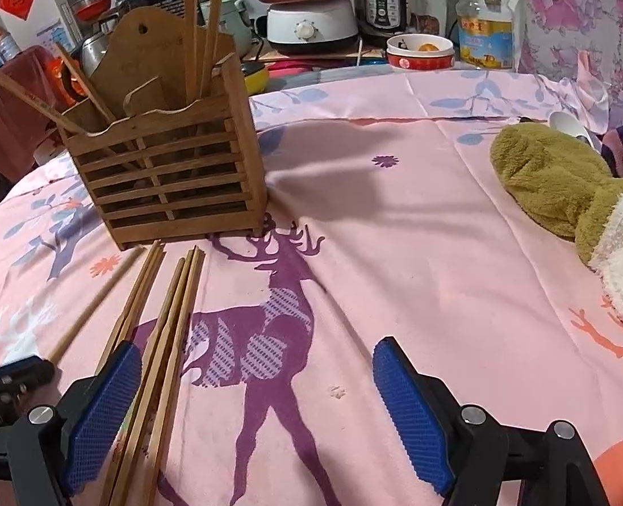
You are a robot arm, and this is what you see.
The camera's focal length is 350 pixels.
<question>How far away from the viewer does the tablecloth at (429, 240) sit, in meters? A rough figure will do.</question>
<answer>Roughly 0.24 meters.</answer>
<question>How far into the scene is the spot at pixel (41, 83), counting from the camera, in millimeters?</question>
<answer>About 1382 millimeters.</answer>
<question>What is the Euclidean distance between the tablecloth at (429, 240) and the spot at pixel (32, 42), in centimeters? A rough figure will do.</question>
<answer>Just about 270 centimeters.</answer>
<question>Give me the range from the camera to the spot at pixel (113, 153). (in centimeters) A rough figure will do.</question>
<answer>I'd say 23 centimeters.</answer>
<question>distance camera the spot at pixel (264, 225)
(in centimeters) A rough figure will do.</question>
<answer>About 29 centimeters.</answer>
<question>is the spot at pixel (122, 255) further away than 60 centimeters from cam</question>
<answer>no</answer>
